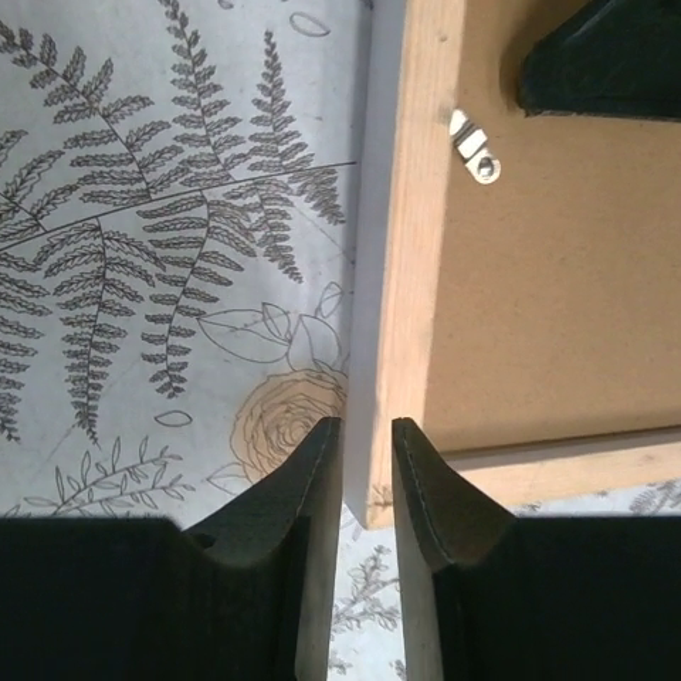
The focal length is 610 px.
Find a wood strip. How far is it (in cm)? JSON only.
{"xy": [380, 346], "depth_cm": 15.8}
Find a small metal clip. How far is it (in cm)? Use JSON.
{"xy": [468, 135], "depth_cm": 15.9}
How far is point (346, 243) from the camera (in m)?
0.167
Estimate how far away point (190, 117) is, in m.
0.144
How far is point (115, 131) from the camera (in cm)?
13.9
